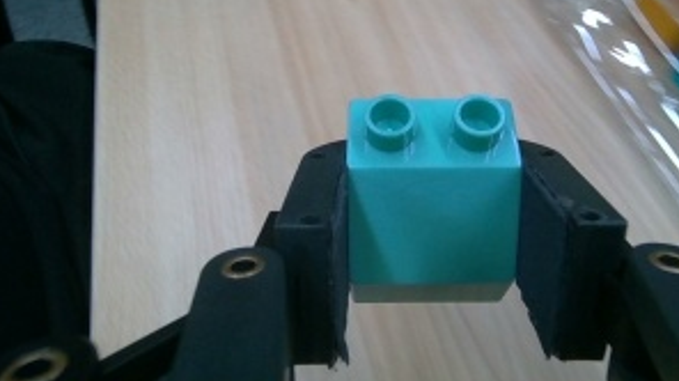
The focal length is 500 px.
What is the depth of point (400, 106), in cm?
9.3
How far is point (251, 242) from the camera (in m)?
0.178
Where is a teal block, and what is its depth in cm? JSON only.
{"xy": [432, 150], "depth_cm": 9.1}
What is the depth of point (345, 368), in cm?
15.3
